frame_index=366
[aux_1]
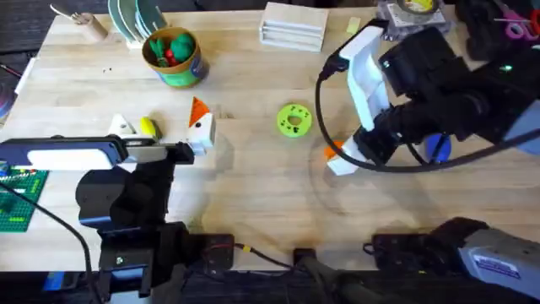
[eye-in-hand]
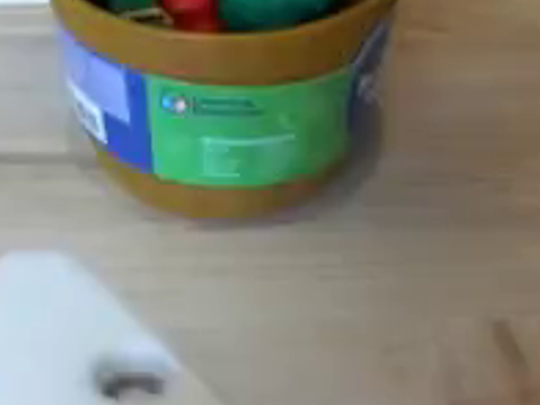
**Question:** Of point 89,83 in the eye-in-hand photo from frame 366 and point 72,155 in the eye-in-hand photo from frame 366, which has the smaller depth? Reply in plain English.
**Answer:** Pretty sure it's point 89,83 in the eye-in-hand photo from frame 366.

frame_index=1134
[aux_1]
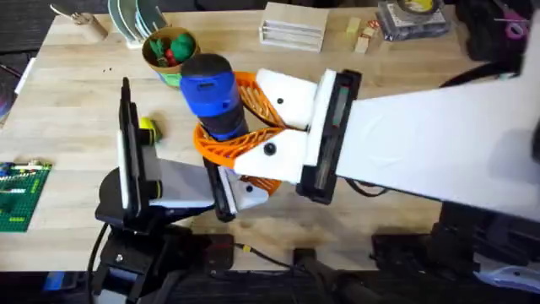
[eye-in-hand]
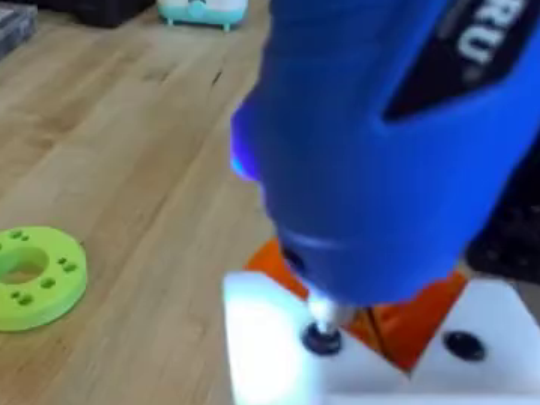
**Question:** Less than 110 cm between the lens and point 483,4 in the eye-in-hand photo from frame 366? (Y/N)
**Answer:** Y

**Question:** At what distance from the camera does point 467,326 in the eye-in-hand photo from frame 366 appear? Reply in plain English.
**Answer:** Looks like 37.1 cm.

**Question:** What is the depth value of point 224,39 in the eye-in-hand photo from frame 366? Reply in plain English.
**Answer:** 33.0 cm or so.

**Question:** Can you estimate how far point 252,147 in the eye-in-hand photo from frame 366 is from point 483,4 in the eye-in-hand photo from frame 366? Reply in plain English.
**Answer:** I get 22.2 cm.

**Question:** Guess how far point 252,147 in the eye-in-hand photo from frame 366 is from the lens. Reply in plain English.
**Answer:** It's 36.9 cm away.

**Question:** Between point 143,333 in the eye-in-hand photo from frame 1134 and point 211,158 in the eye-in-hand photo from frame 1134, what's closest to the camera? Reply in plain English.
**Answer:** Point 143,333 in the eye-in-hand photo from frame 1134 sits closer.

